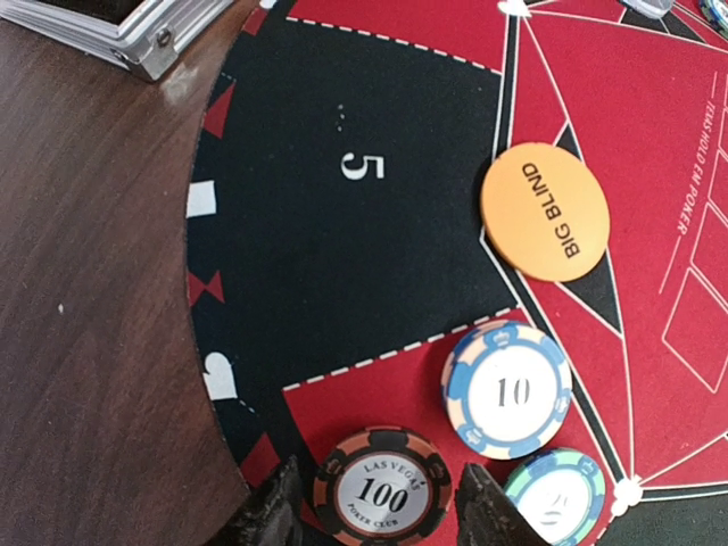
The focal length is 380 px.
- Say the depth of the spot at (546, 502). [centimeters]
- 9.8 cm.
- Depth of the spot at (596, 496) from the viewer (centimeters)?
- Maybe 9.9 cm.
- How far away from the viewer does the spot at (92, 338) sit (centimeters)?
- 11.1 cm.
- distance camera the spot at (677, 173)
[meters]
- The spot at (677, 173) sits about 0.126 m away.
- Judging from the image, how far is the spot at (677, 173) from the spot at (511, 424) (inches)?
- Best guess: 5.1 in.
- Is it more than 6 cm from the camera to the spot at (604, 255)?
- yes
